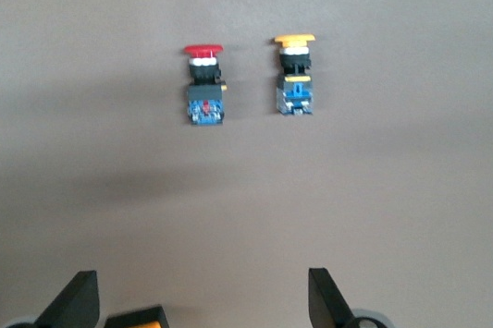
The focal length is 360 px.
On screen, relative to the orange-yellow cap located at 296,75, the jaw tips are lower.
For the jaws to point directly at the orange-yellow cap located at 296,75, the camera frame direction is up.
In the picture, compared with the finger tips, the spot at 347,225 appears higher.
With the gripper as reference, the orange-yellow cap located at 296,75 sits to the right.
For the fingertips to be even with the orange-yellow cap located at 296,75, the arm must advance 7.7 inches.
